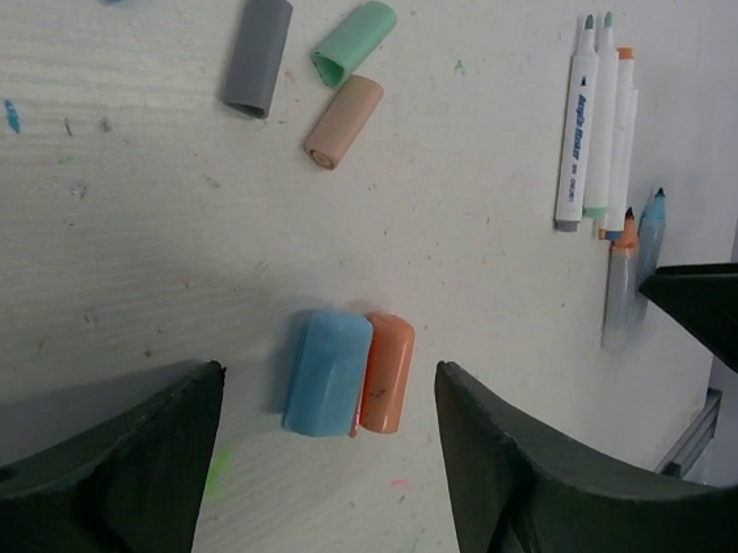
pixel (289, 139) depth estimate: 156 millimeters
the white table at (127, 253) depth estimate: 128 millimeters
the fat orange cap at (386, 371) depth estimate: 177 millimeters
the fat light blue cap at (328, 371) depth estimate: 161 millimeters
pixel (164, 185) depth estimate: 131 millimeters
